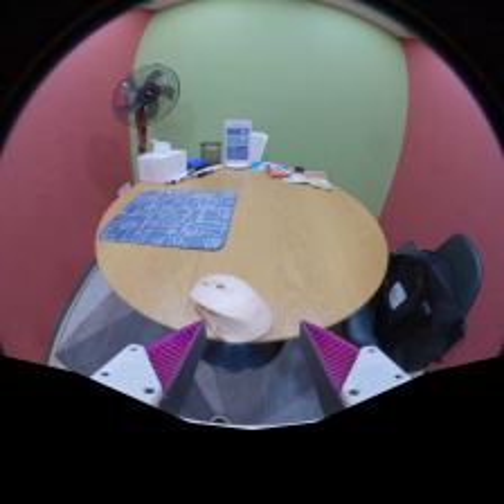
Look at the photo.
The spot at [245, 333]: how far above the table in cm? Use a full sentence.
Relative to the table, the height of the spot at [245, 333] is 1.9 cm.
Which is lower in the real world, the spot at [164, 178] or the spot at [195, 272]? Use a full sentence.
Of the spot at [164, 178] and the spot at [195, 272], the spot at [195, 272] is lower.
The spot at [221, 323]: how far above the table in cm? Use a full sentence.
Relative to the table, the height of the spot at [221, 323] is 2.3 cm.
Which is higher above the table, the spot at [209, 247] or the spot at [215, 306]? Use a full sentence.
Of the spot at [209, 247] and the spot at [215, 306], the spot at [215, 306] is higher.
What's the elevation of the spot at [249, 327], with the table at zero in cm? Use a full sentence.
The spot at [249, 327] is 2.5 cm above the table.
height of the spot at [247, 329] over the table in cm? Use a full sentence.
Measured up from the table, the spot at [247, 329] is at 2.3 cm.
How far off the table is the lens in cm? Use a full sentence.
The camera is 22.8 cm above the table.
